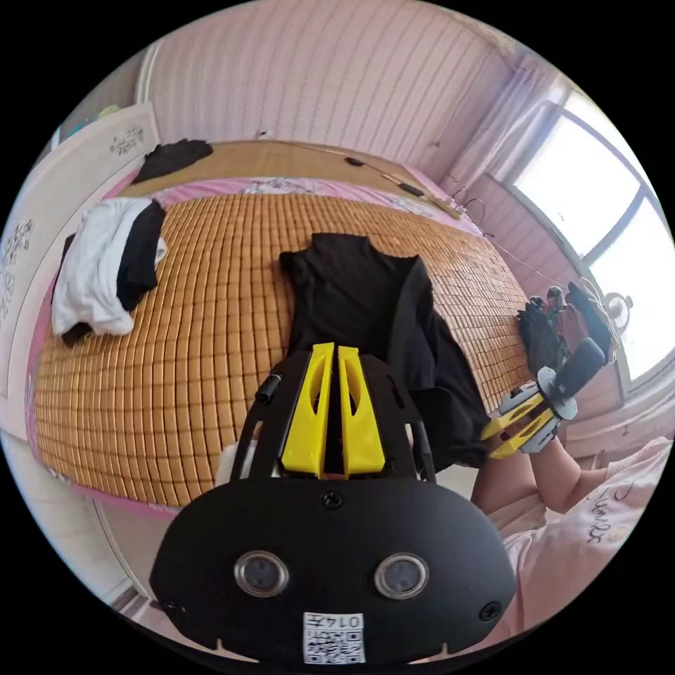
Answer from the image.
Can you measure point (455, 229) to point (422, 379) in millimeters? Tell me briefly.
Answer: Taking depth into account, point (455, 229) and point (422, 379) are 962 mm apart.
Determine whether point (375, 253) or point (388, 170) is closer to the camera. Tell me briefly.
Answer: Checking point (375, 253) against point (388, 170), the one with less depth is point (375, 253).
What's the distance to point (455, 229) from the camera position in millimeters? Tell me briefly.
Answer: In this image, the depth of point (455, 229) is roughly 864 mm.
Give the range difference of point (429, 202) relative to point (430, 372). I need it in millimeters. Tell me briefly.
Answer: In this image, point (429, 202) is behind point (430, 372) by roughly 552 mm.
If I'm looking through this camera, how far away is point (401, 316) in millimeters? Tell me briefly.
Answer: The distance between the lens and point (401, 316) is 449 mm.
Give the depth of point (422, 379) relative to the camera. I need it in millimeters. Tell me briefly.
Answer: The camera is separated from point (422, 379) by 392 mm.
